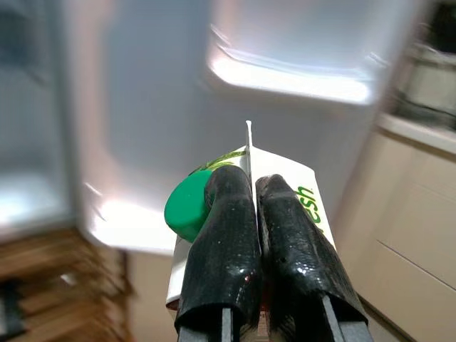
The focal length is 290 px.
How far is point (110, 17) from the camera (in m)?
0.303
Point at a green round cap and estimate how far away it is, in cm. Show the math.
Location: (186, 210)
Endpoints: (175, 231), (206, 169)
Apparent span = √((206 − 175)² + (231 − 169)²) = 69 px
Real span ≈ 2.7 cm
Depth = focal length × real span ÷ apparent span = 290 × 2.7 ÷ 69 = 11.3 cm
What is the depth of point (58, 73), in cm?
35.2
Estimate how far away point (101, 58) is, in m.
0.323
